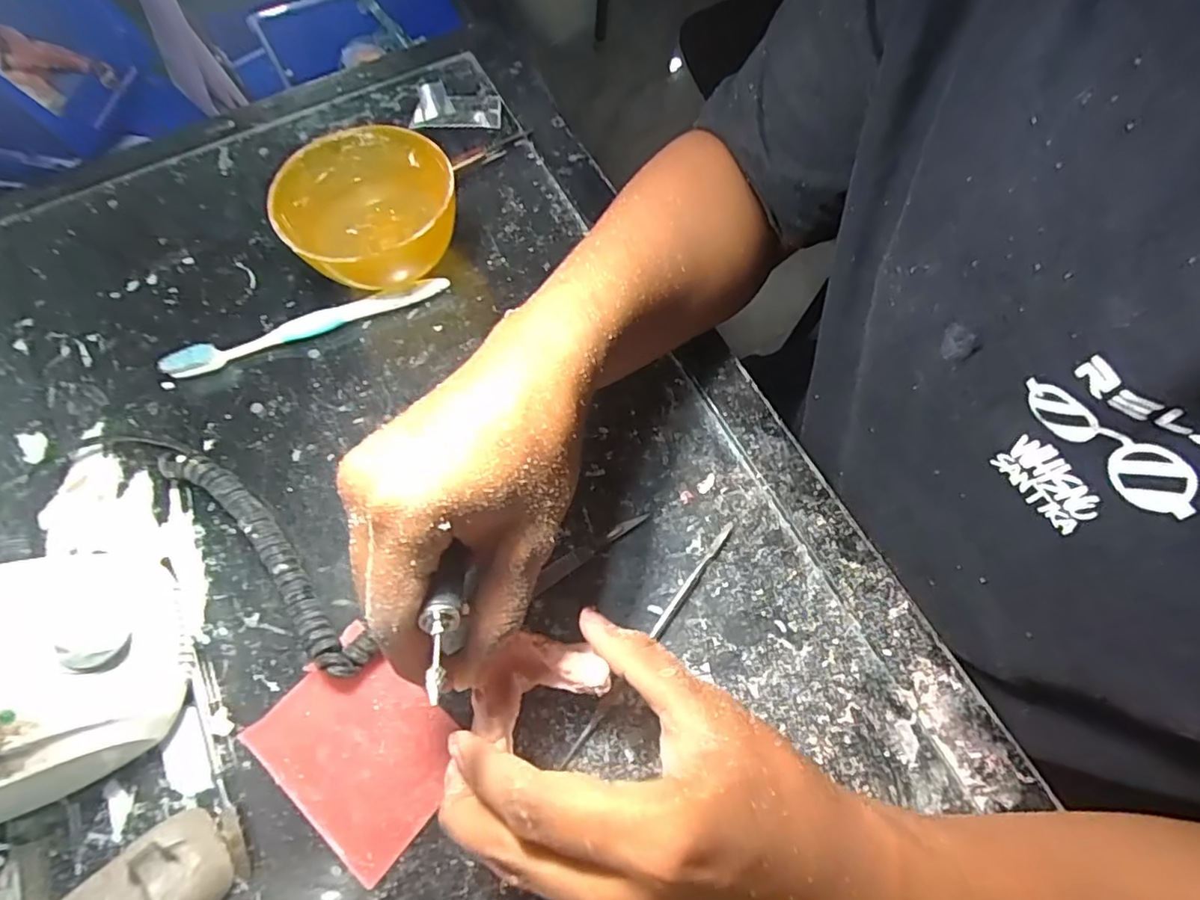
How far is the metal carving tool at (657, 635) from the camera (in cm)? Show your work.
Edges: (732, 523), (566, 767)
Real size parallel to the image plane ~ 15.8 cm
Size in the image = sqrt((732 - 566)**2 + (767 - 523)**2) = 295 px
Focal length ~ 590 px
Distance = focal length * real size / size in the image = 590 * 15.8 / 295 = 31.6 cm
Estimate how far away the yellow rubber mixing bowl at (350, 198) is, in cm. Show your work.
Edges: (266, 208), (456, 208)
Real size parallel to the image plane ~ 12.7 cm
Size in the image = 456 - 266 = 190 px
Distance = focal length * real size / size in the image = 590 * 12.7 / 190 = 39.4 cm
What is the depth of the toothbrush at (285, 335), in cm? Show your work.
Edges: (158, 370), (449, 287)
Real size parallel to the image plane ~ 20.3 cm
Size in the image = sqrt((449 - 158)**2 + (370 - 287)**2) = 303 px
Distance = focal length * real size / size in the image = 590 * 20.3 / 303 = 39.5 cm
